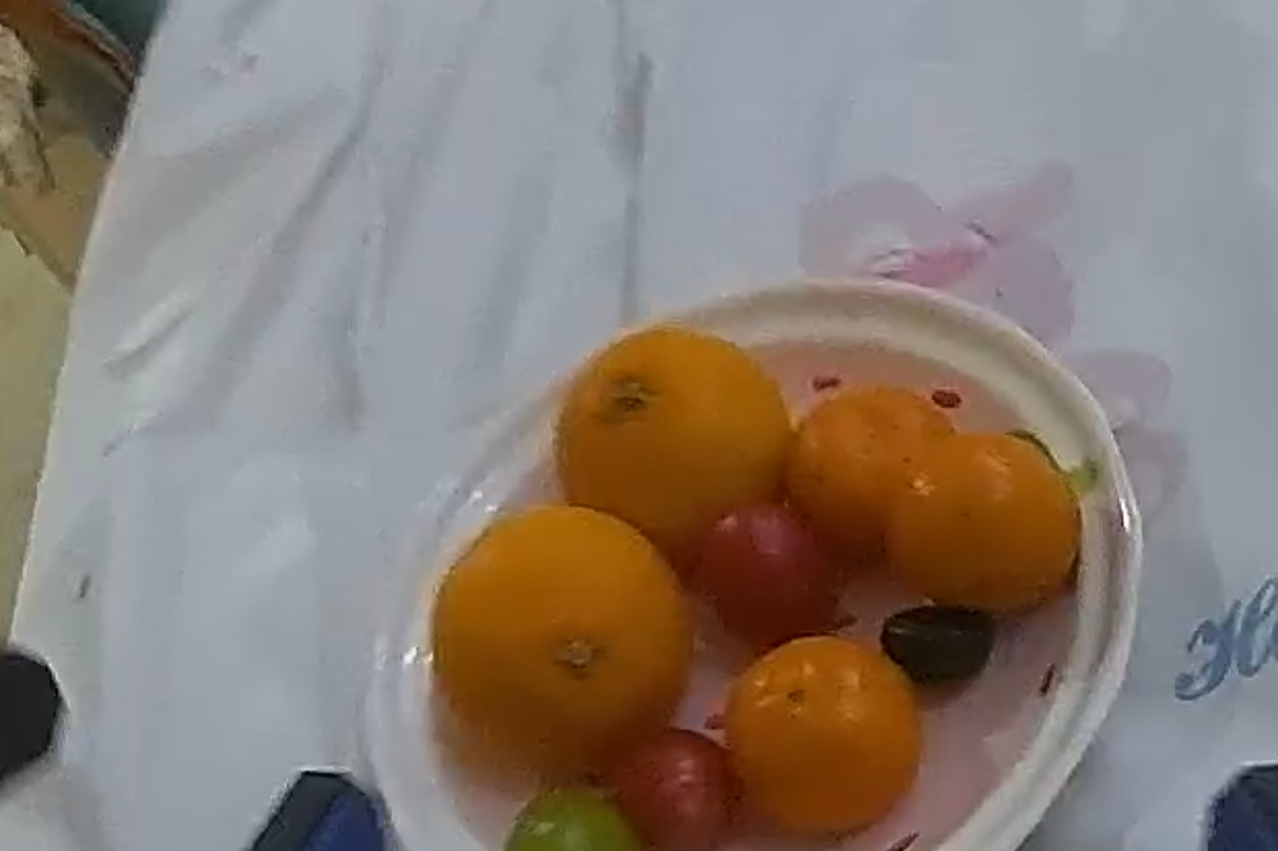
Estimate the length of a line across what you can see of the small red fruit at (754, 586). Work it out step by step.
True span ≈ 2.9 cm
Edge pixels: (718, 613), (818, 541)
Span in the image = √((818 − 718)² + (613 − 541)²) = 123 px
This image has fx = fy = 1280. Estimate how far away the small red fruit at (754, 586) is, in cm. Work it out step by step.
Distance = focal length × true span ÷ span in the image = 1280 × 2.9 ÷ 123 = 30.2 cm
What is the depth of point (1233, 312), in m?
0.315
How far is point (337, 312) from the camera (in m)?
0.437
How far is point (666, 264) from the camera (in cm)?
39.3
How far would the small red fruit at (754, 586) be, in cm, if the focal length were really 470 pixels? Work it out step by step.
Distance = focal length × true span ÷ span in the image = 470 × 2.9 ÷ 123 = 11.1 cm
